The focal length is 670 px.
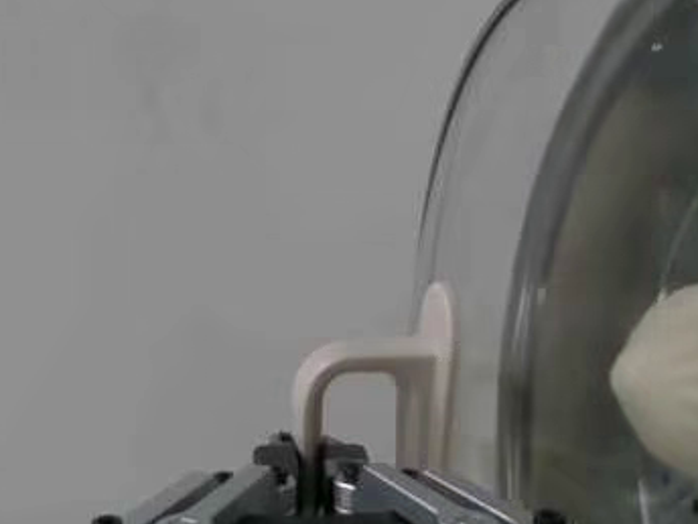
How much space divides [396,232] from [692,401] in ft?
0.929

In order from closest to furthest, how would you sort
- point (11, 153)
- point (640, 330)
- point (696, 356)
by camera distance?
point (696, 356) < point (640, 330) < point (11, 153)

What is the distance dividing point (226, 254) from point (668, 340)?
12.76 inches

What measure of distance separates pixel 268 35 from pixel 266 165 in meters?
0.096

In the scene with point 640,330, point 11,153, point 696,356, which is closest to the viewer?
point 696,356

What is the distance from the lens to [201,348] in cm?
51.1

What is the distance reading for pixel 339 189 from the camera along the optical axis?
51.1cm

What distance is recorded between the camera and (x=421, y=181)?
1.688 ft

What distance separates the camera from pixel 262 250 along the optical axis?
1.675 feet

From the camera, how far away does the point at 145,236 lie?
50.6 cm

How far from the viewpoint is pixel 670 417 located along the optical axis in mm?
264

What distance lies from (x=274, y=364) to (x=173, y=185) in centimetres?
15.8

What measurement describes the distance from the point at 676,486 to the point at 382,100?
0.320 meters

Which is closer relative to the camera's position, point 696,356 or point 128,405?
point 696,356

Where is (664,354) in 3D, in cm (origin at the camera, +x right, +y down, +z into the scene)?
(11.9, 3.6, 26.8)

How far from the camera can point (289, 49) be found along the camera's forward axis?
50.6 centimetres

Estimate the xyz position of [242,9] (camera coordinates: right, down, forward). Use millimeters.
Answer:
(-81, -188, 503)

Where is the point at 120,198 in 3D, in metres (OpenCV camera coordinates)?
(-0.177, -0.049, 0.504)

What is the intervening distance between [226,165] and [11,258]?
18.6cm

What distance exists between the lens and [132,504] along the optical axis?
51.2 cm

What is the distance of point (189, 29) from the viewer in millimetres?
502

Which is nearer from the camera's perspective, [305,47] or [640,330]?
[640,330]

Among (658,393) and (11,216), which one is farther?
(11,216)
